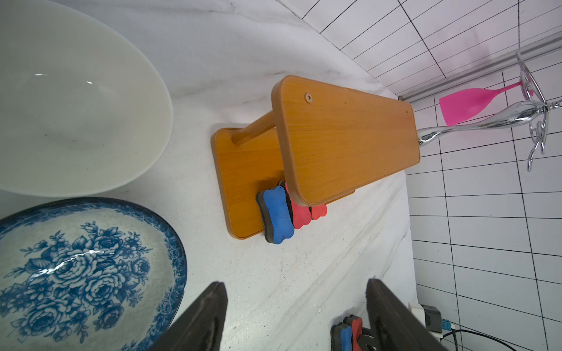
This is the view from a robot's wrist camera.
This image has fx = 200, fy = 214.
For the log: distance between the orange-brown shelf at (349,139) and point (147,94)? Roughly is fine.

7 in

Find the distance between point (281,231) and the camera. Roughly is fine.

10 in

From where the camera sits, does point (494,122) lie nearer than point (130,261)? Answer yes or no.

No

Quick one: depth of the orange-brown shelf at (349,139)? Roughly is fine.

7 in

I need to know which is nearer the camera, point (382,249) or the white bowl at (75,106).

The white bowl at (75,106)

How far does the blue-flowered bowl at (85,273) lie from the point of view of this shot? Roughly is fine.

6 in

